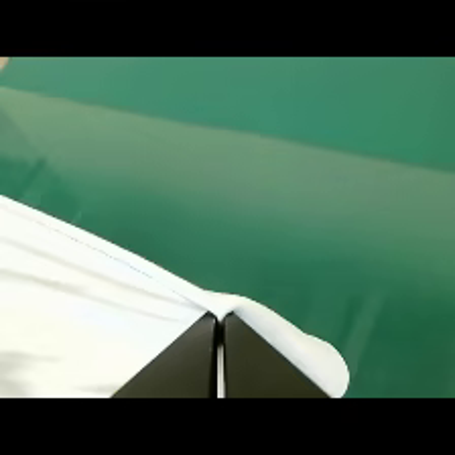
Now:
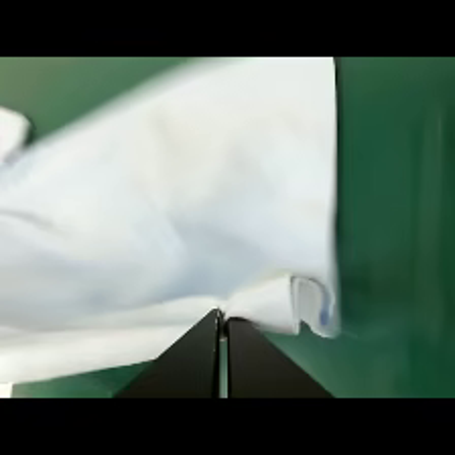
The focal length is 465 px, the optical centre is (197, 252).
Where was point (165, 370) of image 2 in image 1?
on the gripper
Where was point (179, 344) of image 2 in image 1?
on the gripper
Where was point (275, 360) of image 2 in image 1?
on the gripper
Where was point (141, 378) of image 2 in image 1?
on the gripper
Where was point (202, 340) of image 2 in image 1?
on the gripper
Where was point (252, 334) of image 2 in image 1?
on the gripper
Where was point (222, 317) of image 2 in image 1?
on the gripper
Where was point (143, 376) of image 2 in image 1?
on the gripper
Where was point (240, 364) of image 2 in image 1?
on the gripper
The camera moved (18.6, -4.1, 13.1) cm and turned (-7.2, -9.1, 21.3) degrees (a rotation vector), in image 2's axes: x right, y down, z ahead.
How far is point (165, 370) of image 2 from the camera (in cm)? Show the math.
Match in image 1: it moves with the camera, so can't triangulate
Depth ≈ 11.7 cm
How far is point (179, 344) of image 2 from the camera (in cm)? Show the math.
Match in image 1: it moves with the camera, so can't triangulate
Depth ≈ 13.3 cm
